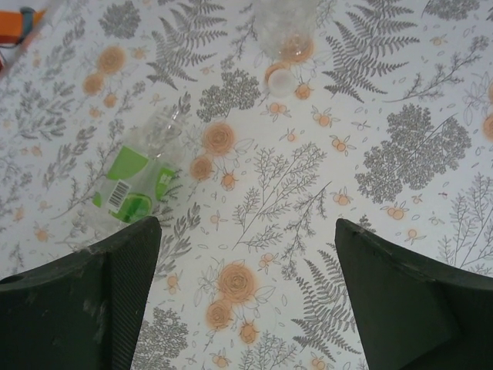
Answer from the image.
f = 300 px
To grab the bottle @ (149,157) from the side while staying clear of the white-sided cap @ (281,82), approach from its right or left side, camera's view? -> left
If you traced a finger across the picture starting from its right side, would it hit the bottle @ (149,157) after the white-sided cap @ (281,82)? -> yes
